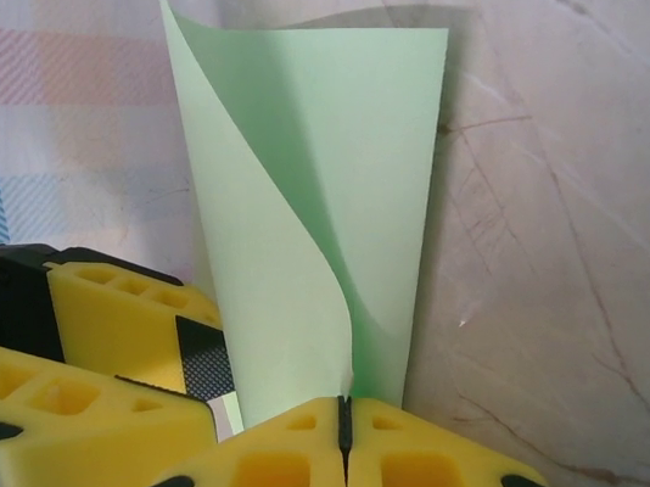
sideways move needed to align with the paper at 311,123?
left 0.007 metres

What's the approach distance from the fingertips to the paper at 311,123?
0.022 metres

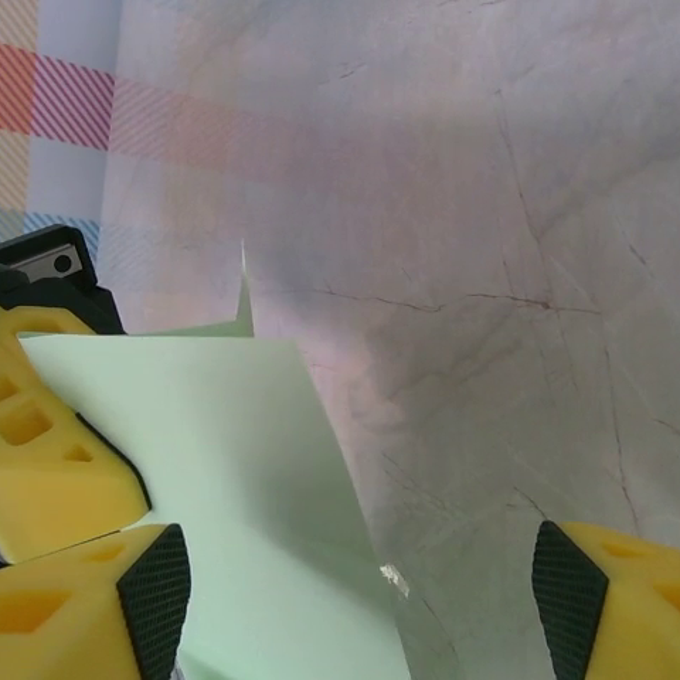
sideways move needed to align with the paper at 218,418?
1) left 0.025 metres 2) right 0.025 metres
1

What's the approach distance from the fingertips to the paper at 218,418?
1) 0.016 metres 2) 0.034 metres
1

